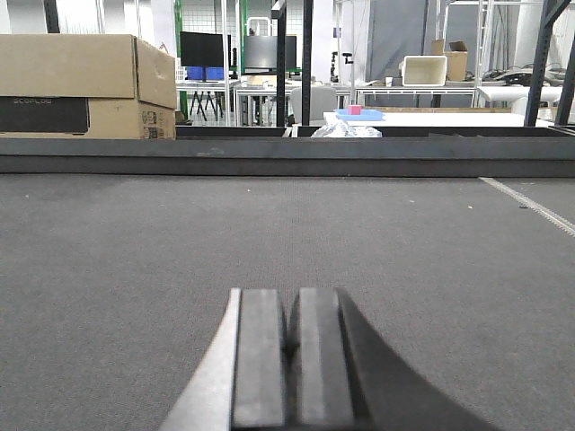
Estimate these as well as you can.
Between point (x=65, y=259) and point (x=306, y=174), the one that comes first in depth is point (x=65, y=259).
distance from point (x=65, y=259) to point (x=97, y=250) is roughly 0.04 meters
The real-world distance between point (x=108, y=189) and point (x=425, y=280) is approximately 0.61 meters.
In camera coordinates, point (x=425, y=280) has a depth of 0.50 meters.
